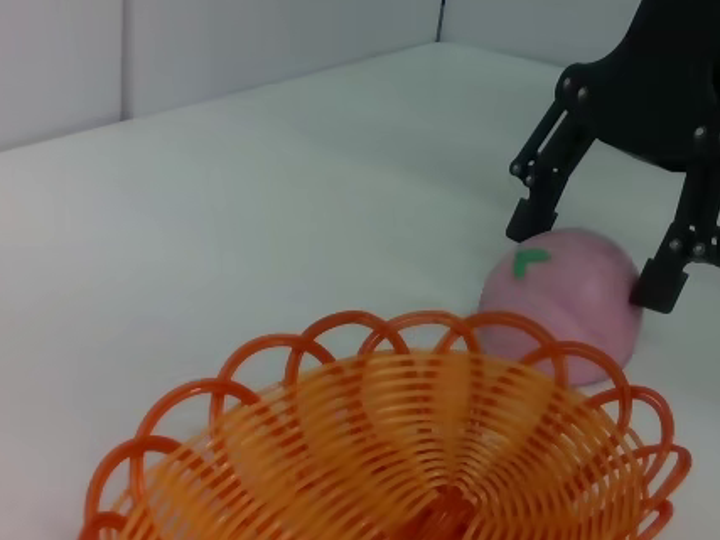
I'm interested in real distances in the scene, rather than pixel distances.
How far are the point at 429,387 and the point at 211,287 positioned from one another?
136 millimetres

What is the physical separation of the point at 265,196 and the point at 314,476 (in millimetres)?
242

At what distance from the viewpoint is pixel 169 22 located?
0.568 meters

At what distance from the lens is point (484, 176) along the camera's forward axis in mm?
557

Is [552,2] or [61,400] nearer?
[61,400]

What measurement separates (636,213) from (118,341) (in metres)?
0.291

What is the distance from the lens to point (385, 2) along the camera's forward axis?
75.3 centimetres

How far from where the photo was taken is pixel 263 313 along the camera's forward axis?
0.389 metres

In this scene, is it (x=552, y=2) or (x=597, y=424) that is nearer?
(x=597, y=424)

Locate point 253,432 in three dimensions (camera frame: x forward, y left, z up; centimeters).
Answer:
(27.1, 2.8, -4.3)

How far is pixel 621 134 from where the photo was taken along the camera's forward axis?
1.145ft

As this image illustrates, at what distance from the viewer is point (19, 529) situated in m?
0.271

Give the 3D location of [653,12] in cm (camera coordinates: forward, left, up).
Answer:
(34.2, -9.9, 8.7)

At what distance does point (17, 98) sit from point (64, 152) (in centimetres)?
3.3

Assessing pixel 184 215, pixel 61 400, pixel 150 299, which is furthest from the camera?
pixel 184 215

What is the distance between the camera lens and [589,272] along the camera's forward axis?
0.349m

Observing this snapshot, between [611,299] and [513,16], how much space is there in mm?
518

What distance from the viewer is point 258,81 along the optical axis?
654 mm

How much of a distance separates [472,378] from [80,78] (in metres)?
0.318

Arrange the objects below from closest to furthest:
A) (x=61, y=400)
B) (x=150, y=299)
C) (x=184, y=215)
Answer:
(x=61, y=400), (x=150, y=299), (x=184, y=215)

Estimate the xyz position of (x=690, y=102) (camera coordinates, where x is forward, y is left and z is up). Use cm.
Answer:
(33.4, -10.9, 5.5)

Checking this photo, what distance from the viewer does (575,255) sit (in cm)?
35.5

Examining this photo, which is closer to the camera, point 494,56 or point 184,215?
point 184,215
